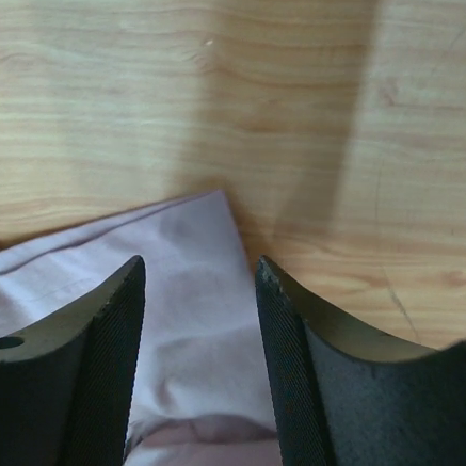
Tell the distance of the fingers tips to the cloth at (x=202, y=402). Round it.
Measured from the fingertips, the cloth at (x=202, y=402) is 9 cm away.
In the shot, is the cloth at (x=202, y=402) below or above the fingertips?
In the shot, the cloth at (x=202, y=402) is below the fingertips.
